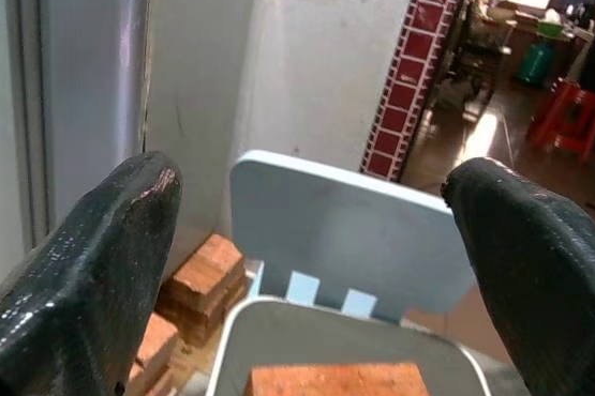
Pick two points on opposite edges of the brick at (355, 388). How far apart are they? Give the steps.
Physical size ≈ 20.7 cm
Edges: (248, 388), (426, 388)
Size in the image = 426 - 248 = 178 px
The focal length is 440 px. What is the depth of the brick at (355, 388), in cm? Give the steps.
Depth = focal length * physical size / size in the image = 440 * 20.7 / 178 = 51.2 cm
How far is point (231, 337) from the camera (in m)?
0.577
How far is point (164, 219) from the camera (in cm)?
8.3
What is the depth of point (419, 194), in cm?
54.3
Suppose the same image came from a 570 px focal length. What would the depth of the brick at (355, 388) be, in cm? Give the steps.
Depth = focal length * physical size / size in the image = 570 * 20.7 / 178 = 66.3 cm
